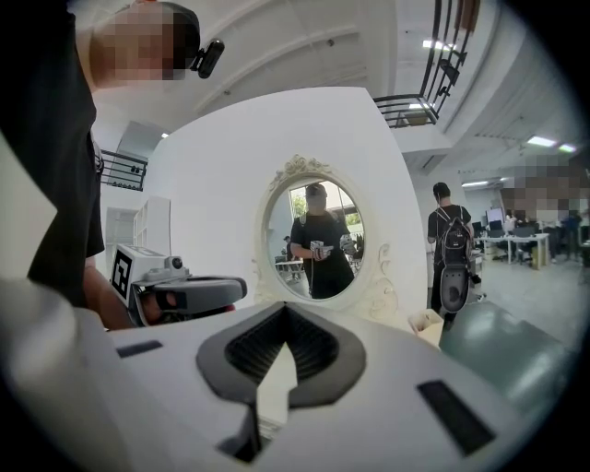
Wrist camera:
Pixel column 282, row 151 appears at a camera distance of 66.2 cm.
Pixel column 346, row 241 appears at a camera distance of 55.3 cm.
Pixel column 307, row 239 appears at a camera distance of 62.5 cm.
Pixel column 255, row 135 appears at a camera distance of 74.7 cm.
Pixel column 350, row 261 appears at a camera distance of 54.1 cm.
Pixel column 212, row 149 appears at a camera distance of 92.5 cm.
